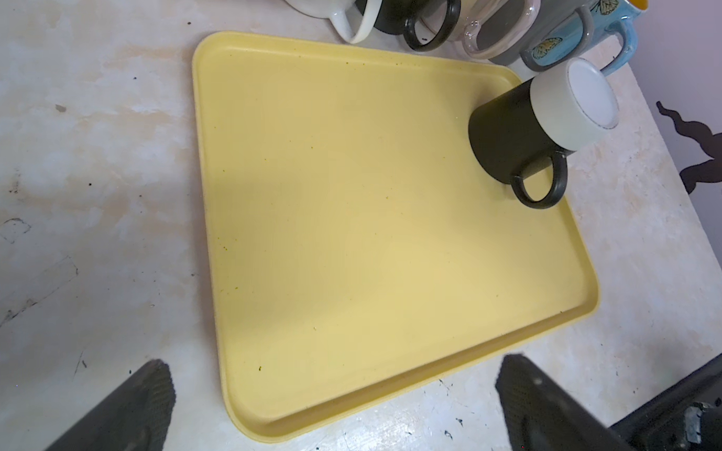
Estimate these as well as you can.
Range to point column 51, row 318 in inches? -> Roughly 7.3 inches
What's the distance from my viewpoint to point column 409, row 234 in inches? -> Roughly 12.2 inches
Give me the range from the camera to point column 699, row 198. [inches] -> Roughly 25.1 inches
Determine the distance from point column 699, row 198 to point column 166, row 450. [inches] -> Roughly 32.3 inches
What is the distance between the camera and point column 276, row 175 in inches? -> Roughly 10.3 inches
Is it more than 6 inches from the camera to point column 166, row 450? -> Yes
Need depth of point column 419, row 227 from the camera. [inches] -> Roughly 12.5 inches
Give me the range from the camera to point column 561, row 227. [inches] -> Roughly 16.1 inches
